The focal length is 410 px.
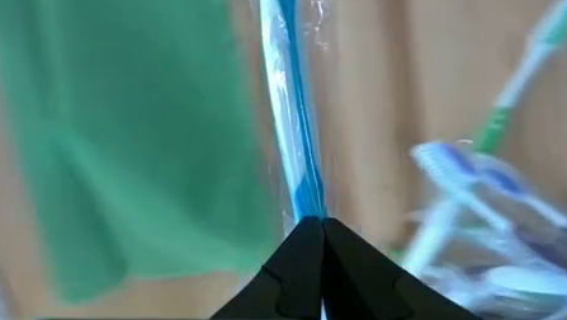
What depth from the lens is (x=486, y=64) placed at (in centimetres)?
24.6

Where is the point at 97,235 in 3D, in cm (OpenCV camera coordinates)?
(-11.0, 4.5, 23.9)

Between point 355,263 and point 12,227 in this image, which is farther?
point 12,227

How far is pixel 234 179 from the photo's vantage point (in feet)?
0.81

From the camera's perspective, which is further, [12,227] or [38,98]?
[12,227]

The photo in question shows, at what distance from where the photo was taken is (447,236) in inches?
9.62

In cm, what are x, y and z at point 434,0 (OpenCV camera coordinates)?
(8.8, -9.3, 24.1)

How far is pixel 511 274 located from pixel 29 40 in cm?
30.9

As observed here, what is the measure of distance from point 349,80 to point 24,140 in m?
0.20

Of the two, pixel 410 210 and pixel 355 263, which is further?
pixel 410 210

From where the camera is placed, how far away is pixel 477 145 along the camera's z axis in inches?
9.94

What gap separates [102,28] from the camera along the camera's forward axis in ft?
0.77

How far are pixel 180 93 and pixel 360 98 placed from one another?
0.11 m

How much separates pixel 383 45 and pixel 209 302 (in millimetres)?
195

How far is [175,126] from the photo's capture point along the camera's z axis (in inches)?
9.58

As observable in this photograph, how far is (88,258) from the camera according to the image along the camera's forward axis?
0.24 meters

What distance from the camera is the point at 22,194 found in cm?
25.3

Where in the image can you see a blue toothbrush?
(289,106)
